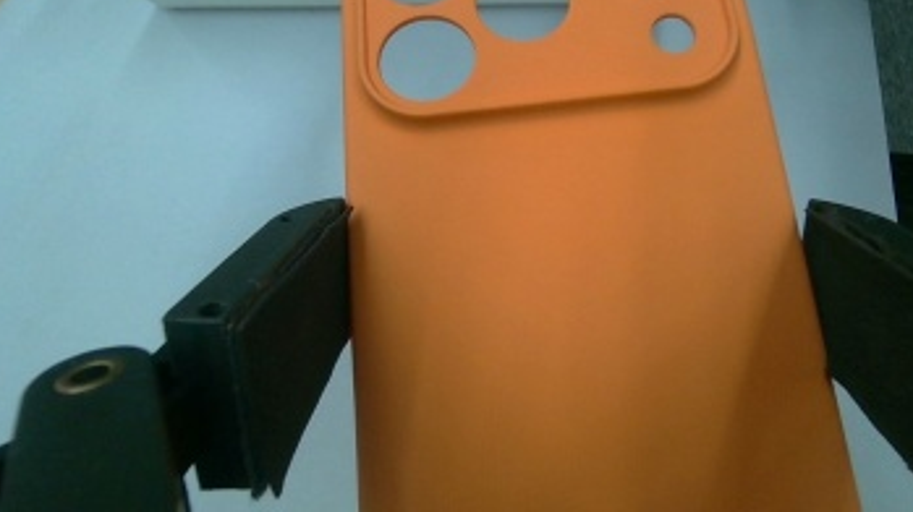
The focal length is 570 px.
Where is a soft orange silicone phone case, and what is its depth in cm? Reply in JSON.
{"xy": [592, 351], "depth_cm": 8.2}
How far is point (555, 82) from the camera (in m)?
0.09
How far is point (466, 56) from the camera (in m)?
0.28
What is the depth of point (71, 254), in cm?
25.7
